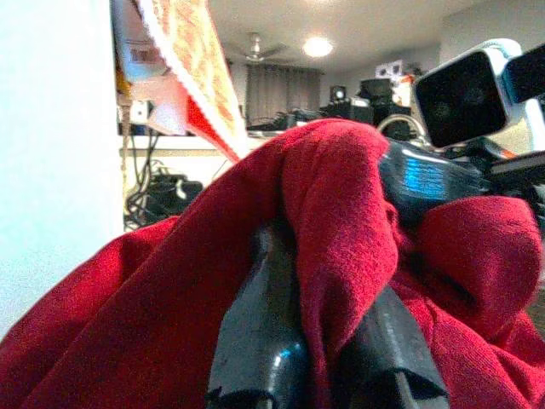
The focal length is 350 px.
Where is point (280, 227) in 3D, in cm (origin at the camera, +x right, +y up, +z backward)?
(0.1, -0.6, -8.7)

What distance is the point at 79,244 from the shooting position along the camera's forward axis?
0.886ft

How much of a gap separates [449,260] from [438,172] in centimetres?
3.3

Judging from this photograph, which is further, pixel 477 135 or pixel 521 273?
pixel 477 135

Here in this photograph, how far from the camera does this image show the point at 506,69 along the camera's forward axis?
169mm

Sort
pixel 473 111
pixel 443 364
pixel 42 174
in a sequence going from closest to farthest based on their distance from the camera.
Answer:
pixel 443 364
pixel 473 111
pixel 42 174

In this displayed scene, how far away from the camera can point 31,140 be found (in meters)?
0.239

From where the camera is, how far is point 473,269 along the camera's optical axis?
0.303 ft

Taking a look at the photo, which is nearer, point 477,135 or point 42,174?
point 477,135

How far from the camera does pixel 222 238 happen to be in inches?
3.73

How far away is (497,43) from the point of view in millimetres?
181

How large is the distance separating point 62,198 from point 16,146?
4.6cm

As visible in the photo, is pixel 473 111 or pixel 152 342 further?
pixel 473 111

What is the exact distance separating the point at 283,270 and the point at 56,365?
68 mm

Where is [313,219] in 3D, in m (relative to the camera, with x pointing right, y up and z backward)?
(0.007, -0.003, -0.066)

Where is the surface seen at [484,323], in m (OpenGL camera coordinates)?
(0.057, -0.033, -0.094)

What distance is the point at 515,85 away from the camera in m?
0.166

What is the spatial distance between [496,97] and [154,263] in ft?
0.559

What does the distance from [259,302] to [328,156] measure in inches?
1.32

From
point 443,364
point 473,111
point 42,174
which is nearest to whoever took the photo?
point 443,364

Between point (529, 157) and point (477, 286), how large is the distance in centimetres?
8.8

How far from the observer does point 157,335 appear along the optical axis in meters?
0.090

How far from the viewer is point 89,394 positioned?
0.303ft
